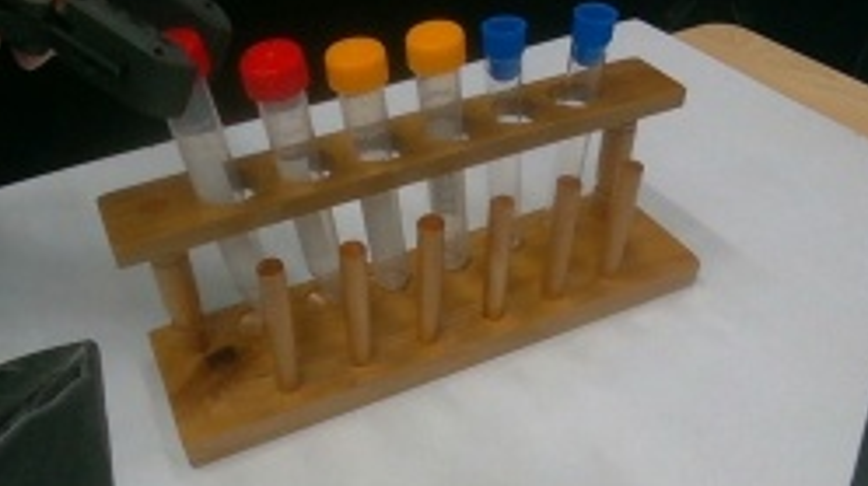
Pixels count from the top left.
If a crop box centered on the blue cap at 502,29 were slid until it was centered on the red cap at 271,68, would it slide left or right?
Left.

If some code reports x(the red cap at 271,68) < x(the blue cap at 502,29) for this photo, which way across the image, right or left, does its x-axis run?
Right.

